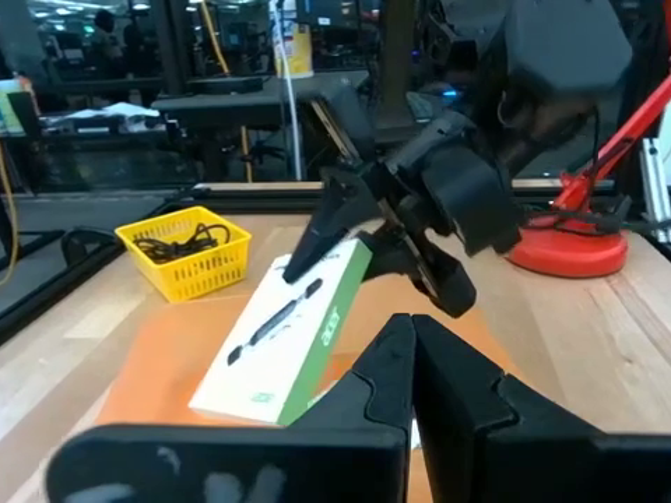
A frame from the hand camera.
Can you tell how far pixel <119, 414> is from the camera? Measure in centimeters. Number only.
35.8

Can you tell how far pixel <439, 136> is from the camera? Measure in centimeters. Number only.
29.6

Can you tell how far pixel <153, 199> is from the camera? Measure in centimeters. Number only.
349.3

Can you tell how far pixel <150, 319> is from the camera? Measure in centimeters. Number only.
40.2

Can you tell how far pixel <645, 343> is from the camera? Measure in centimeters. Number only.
39.5

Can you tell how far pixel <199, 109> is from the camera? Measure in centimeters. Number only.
107.4

